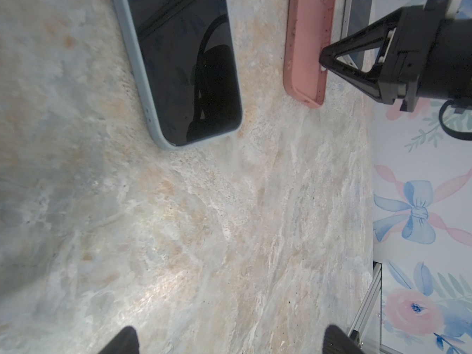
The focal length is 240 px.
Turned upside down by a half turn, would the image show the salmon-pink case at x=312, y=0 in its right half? No
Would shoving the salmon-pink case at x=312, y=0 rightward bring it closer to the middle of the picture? No
